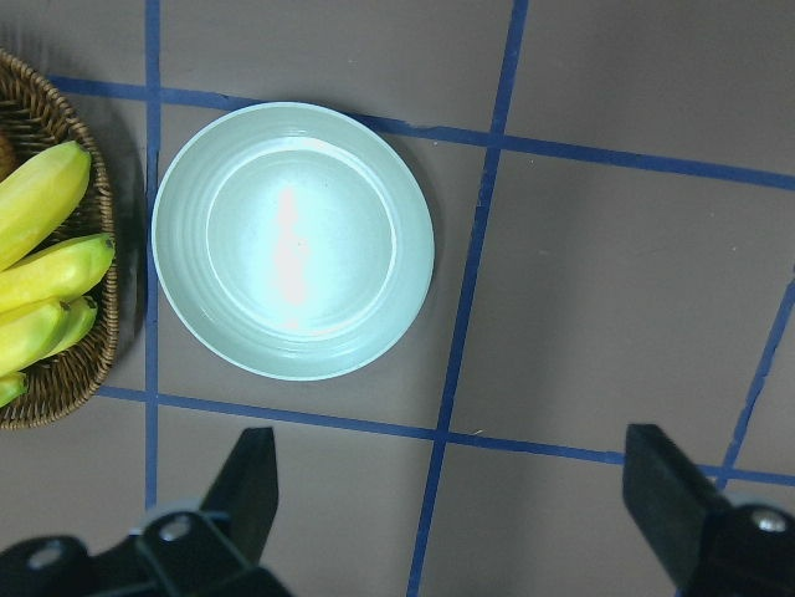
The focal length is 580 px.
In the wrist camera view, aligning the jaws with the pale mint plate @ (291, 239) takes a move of 0.101 m to the left and 0.025 m up.
